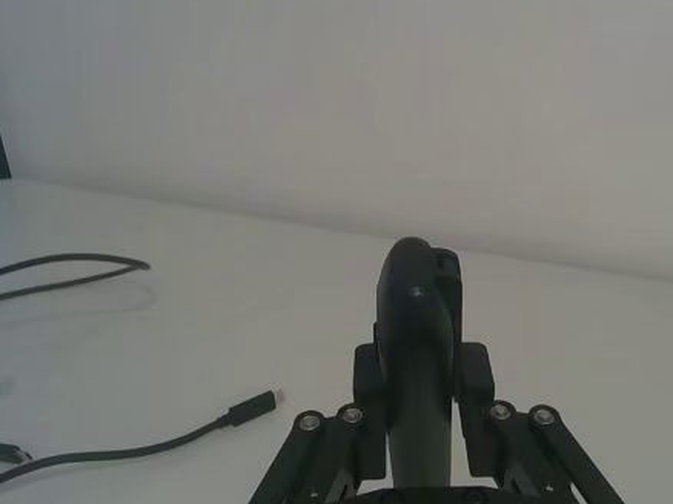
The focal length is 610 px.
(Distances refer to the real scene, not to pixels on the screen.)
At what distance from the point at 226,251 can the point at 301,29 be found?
233mm

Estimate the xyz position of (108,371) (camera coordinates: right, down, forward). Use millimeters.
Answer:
(-165, 87, 459)

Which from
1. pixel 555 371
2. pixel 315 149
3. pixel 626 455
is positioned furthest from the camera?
pixel 315 149

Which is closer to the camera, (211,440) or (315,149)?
(211,440)

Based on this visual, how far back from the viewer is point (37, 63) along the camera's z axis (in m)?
0.760

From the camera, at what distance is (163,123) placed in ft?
2.387

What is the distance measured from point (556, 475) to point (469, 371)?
0.119 feet

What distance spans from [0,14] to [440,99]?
542mm

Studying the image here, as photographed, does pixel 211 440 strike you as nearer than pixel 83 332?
Yes

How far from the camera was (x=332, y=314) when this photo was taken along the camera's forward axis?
513 millimetres

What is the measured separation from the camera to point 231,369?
0.457m

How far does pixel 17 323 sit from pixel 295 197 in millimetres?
308

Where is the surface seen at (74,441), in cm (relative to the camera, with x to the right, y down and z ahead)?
(-16.4, 12.0, 40.0)

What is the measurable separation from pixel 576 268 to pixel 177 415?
1.219ft

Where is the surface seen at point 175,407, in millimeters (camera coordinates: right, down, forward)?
(-108, 106, 424)

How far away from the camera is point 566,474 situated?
13.1 centimetres

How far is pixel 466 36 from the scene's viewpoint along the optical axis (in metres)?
0.541

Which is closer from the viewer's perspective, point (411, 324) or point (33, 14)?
point (411, 324)

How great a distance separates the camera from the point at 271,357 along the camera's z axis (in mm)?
468

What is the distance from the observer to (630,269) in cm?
58.2

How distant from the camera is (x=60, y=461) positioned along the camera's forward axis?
1.254 feet

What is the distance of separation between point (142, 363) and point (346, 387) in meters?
0.154

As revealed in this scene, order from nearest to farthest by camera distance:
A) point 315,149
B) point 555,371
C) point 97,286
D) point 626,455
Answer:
1. point 626,455
2. point 555,371
3. point 97,286
4. point 315,149
